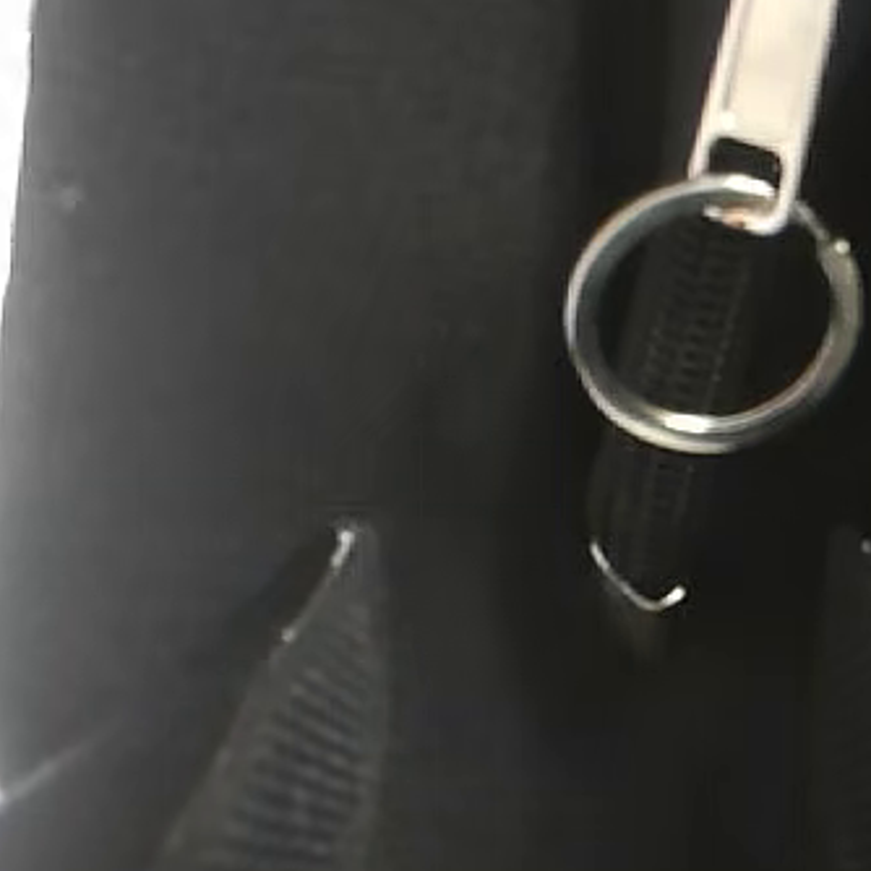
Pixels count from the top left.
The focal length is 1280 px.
### Side offset from my fingertips to the zipper at [700, 293], in meters? Use a full sentence.
The arm's lateral step to align the jaws with the zipper at [700, 293] is 0.007 meters right.

### What up/down adjustment of the end effector, in its own frame, centers it on the zipper at [700, 293], in meters? Use a full sentence.
The up/down offset of the zipper at [700, 293] from the tool axis, in the end effector's frame, is 0.037 meters up.

